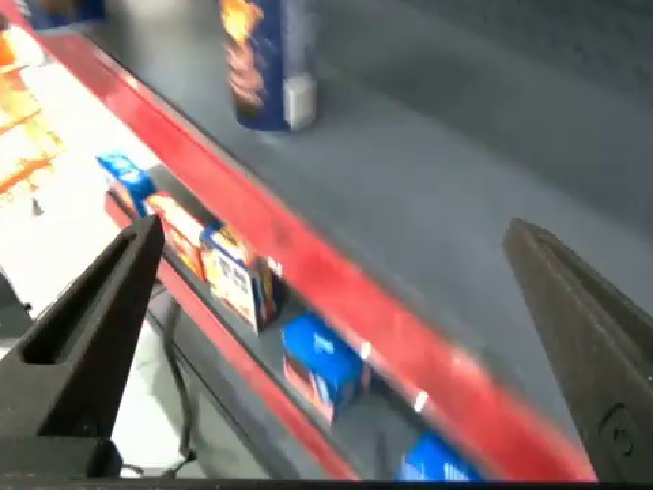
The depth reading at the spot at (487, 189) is 29.6 centimetres.
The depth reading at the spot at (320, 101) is 35.4 centimetres.
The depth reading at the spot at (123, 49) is 39.5 centimetres.
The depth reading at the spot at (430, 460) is 44.1 centimetres.
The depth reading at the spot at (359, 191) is 29.5 centimetres.
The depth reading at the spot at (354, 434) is 55.7 centimetres.
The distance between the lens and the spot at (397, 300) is 24.7 centimetres.
